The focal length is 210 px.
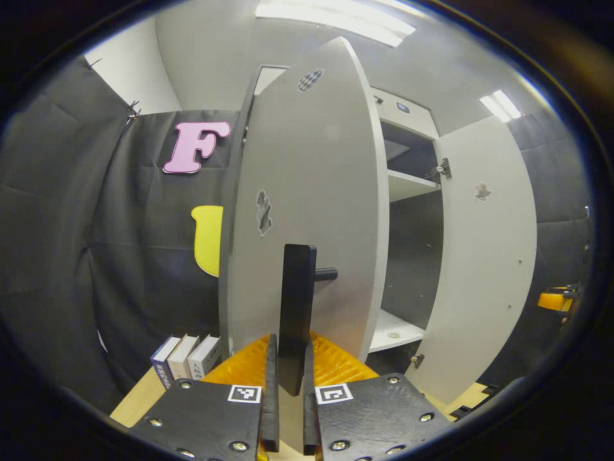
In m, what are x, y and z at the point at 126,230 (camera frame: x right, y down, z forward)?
(-0.642, -0.002, 0.526)

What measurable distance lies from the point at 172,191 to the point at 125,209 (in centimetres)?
21.0

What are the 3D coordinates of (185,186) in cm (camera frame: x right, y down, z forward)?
(-42.1, -18.1, 61.3)

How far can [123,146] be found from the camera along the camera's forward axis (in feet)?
1.694

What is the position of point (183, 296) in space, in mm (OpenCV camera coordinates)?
(-440, 273, 604)

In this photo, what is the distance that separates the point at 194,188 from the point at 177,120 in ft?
1.267

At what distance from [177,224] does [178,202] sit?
0.088 meters

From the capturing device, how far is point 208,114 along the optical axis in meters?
0.653

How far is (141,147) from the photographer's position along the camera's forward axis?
21.82 inches

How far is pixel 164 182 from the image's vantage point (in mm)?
583

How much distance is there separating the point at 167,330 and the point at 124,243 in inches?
16.28

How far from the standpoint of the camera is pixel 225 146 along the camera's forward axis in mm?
655

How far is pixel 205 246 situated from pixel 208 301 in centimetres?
23.2

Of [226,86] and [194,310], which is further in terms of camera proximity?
[226,86]

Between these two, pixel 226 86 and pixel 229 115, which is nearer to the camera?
pixel 229 115

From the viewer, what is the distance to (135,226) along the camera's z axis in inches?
21.31

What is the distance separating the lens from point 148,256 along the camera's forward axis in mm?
558

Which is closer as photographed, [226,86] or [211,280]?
[211,280]

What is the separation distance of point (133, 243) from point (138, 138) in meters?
0.497

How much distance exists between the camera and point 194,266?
2.045 ft

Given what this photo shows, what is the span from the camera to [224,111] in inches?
26.64
